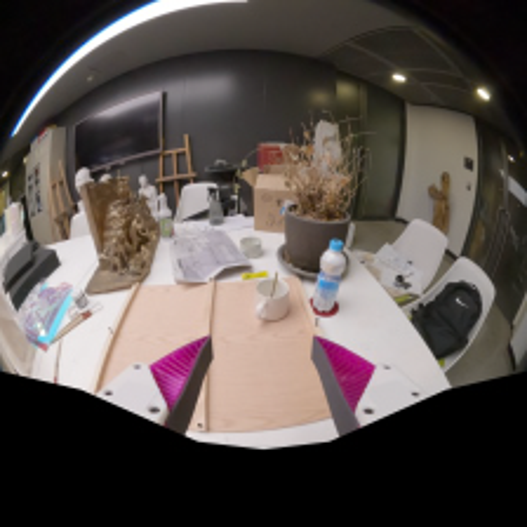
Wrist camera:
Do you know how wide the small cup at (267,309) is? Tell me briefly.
Just about 0.075 m.
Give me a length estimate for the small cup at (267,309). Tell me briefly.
Somewhere around 0.108 m.
